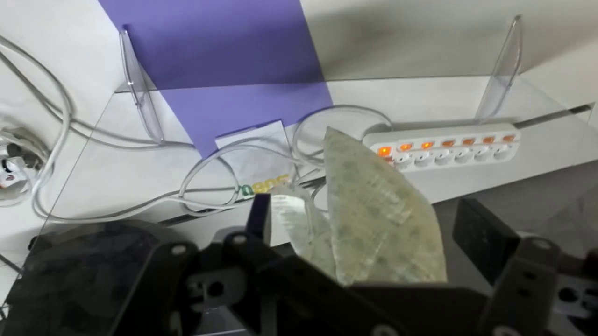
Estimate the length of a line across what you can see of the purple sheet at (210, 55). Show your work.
Real span ≈ 25.7 cm
Edge pixels: (150, 78), (305, 21)
Span in the image = √((305 − 150)² + (78 − 21)²) = 165 px
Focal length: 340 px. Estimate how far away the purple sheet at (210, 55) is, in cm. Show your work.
Depth = focal length × real span / span in the image = 340 × 25.7 / 165 = 53.0 cm
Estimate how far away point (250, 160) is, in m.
0.654
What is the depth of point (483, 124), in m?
0.678
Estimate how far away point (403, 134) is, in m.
0.655
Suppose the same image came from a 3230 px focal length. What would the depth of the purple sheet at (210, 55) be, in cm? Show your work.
Depth = focal length × real span / span in the image = 3230 × 25.7 / 165 = 503.1 cm
